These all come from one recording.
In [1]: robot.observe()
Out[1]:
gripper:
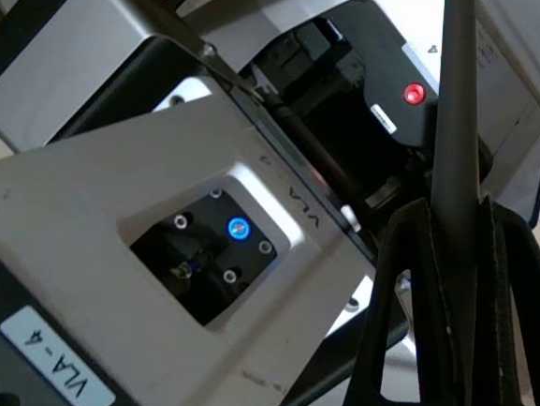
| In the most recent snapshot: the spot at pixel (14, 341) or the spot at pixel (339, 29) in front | the spot at pixel (14, 341) |
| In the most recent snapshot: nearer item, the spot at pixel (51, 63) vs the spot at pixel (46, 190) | the spot at pixel (46, 190) |
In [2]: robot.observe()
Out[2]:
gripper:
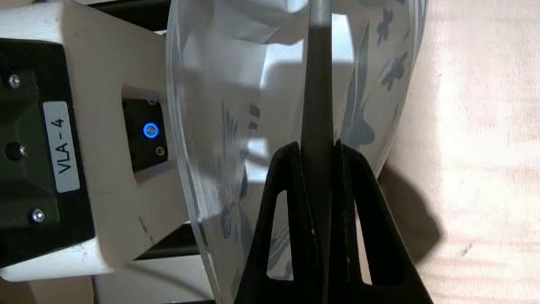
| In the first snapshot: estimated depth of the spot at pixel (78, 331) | 211 millimeters |
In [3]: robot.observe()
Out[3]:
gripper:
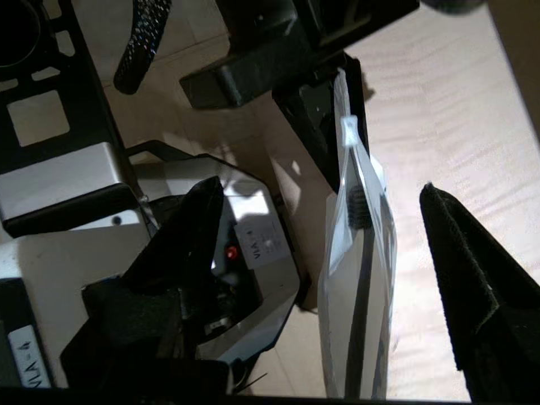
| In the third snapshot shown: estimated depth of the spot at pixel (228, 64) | 128 millimeters |
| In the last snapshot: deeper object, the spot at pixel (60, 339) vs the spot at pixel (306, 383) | the spot at pixel (306, 383) |
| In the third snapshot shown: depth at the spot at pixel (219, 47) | 1121 millimeters |
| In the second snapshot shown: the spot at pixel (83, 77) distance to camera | 201 millimeters |
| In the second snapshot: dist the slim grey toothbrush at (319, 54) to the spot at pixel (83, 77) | 132 millimeters |
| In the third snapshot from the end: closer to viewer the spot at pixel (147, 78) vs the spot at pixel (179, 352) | the spot at pixel (179, 352) |
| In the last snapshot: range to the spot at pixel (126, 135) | 1121 millimeters |
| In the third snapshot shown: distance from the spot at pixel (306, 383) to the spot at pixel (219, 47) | 1047 millimeters |
